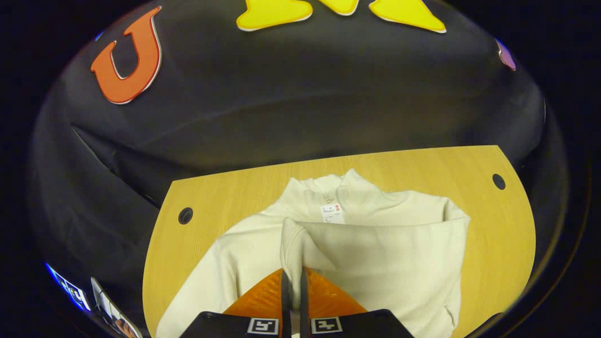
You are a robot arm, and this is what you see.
### Estimate depth: the table at pixel <202, 193>. A rough figure will do.
17in.

### The garment at pixel <383, 261> — depth? A rough figure will do.
7in.

### Please compute the straight-line distance between the table at pixel <202, 193> and the garment at pixel <383, 261>. A rough figure will do.
18in.

### Is the spot at <220, 246> nearer to the point the photo was taken from than the spot at <411, 286>? True or false?
False.

### The spot at <343, 126> or the spot at <404, 218>, which one's closer?
The spot at <404, 218>.

